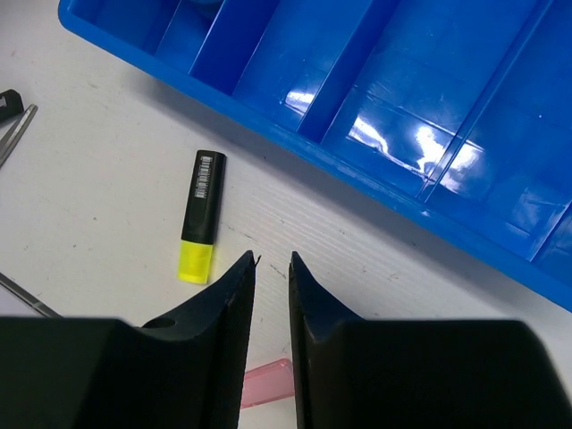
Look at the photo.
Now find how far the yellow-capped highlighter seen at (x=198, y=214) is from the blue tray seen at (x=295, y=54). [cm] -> 14.2
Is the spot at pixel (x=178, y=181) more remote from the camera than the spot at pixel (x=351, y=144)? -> Yep.
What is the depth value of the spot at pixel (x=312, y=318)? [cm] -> 7.9
